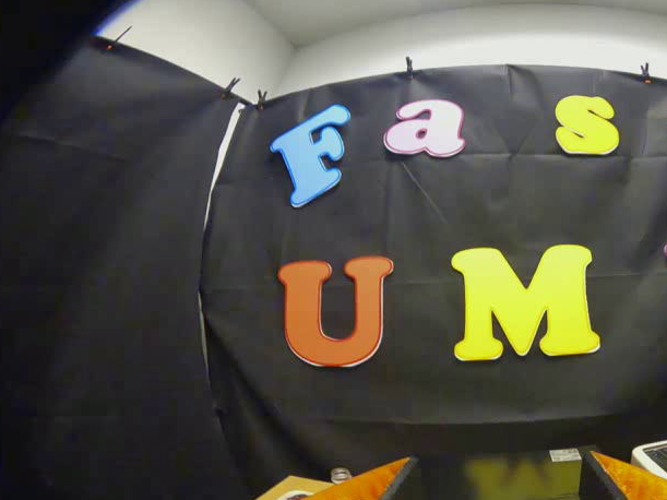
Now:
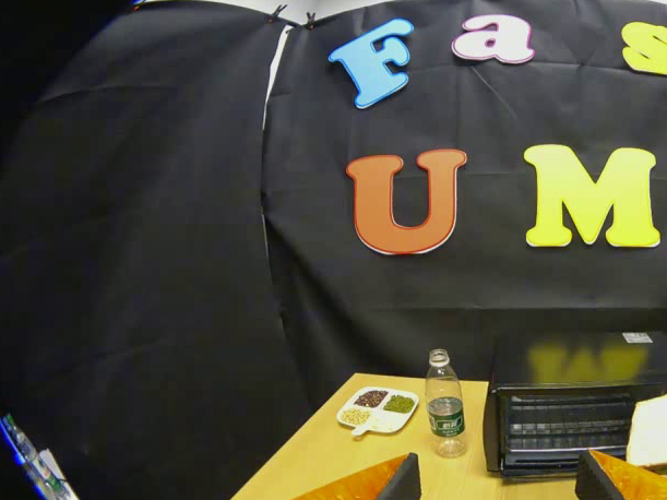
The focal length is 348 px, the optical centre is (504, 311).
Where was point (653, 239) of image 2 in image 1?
[592, 344]
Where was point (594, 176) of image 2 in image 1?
[525, 280]
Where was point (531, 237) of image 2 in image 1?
[459, 351]
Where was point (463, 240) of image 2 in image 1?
[391, 354]
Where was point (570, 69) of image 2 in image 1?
[501, 159]
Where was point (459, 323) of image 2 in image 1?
[390, 437]
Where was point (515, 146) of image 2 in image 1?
[443, 252]
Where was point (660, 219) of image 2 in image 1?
[599, 322]
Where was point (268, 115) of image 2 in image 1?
[211, 204]
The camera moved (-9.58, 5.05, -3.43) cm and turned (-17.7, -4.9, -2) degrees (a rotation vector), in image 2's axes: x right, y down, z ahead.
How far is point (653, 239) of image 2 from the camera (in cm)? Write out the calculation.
Same point in image 1: (592, 344)
Lens distortion: too large to triangulate
Depth by eye ≈ 80.7 cm
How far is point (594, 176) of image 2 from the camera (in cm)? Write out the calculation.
Same point in image 1: (525, 280)
Lens distortion: too large to triangulate
Depth by eye ≈ 77.4 cm
